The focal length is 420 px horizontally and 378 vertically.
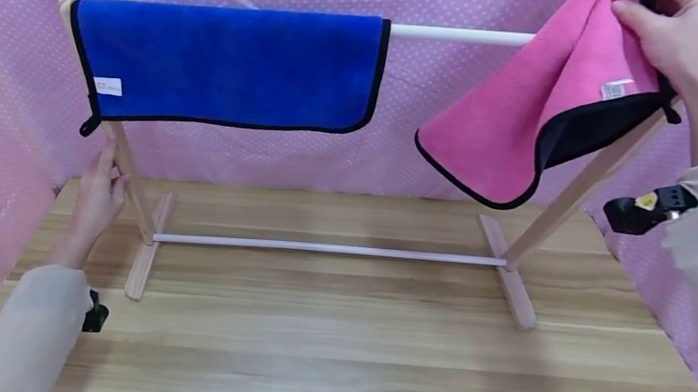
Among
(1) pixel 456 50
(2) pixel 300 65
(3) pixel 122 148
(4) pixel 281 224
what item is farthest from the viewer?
(4) pixel 281 224

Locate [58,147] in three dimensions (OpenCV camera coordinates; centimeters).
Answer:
(-50.0, -8.9, 64.7)

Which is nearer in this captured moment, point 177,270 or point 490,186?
point 490,186

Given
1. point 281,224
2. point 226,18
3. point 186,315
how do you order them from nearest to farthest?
point 226,18 → point 186,315 → point 281,224

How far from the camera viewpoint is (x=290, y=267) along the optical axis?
0.69 meters

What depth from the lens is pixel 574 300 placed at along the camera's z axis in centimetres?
74.9

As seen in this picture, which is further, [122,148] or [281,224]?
[281,224]

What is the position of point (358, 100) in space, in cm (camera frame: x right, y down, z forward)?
(0.9, -10.6, 41.6)

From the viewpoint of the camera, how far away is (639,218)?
0.38 meters

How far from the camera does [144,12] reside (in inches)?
13.13

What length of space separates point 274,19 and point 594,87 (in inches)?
10.84

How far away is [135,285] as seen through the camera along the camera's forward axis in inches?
24.00

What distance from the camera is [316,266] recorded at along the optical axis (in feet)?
2.31

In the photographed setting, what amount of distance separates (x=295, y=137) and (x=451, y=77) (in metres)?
0.26

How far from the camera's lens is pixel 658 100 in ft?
1.34

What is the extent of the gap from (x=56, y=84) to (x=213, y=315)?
17.83 inches

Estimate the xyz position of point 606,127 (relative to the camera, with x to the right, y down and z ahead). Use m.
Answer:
(0.237, -0.073, 0.430)

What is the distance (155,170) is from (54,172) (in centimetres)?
17.9

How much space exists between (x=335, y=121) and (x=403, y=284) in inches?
14.82

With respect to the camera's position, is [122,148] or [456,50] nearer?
[122,148]

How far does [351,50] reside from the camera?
378 millimetres

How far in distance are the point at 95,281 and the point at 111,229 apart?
0.334 feet

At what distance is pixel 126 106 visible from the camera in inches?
15.84
